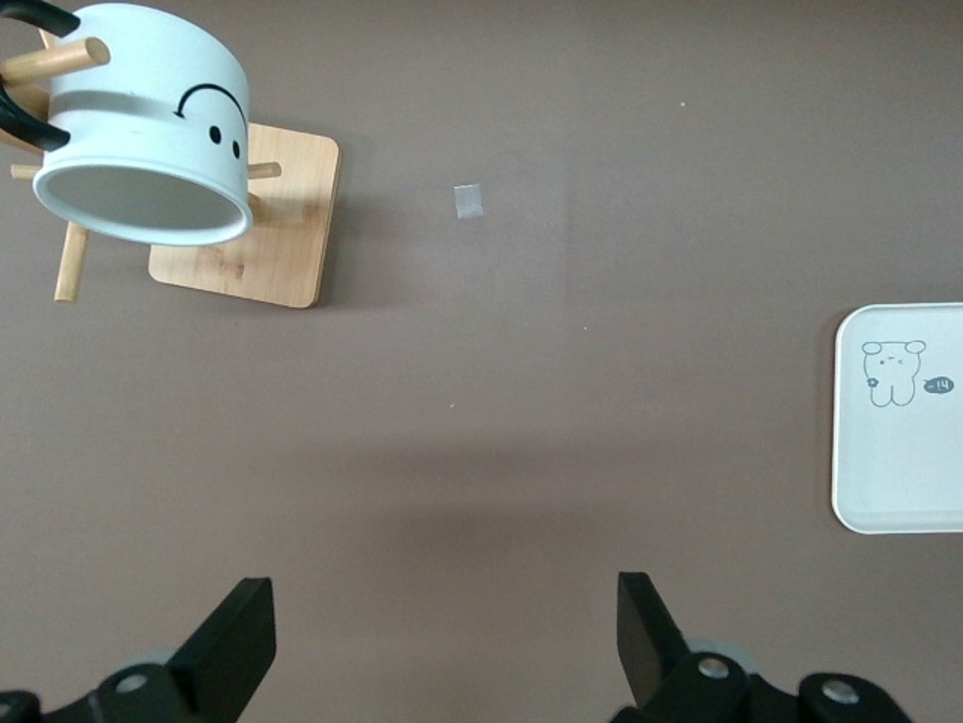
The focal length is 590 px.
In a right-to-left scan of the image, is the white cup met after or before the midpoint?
after

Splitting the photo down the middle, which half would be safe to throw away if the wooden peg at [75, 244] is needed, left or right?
right

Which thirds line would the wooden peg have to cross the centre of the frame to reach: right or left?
right

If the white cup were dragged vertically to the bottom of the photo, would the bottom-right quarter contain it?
no

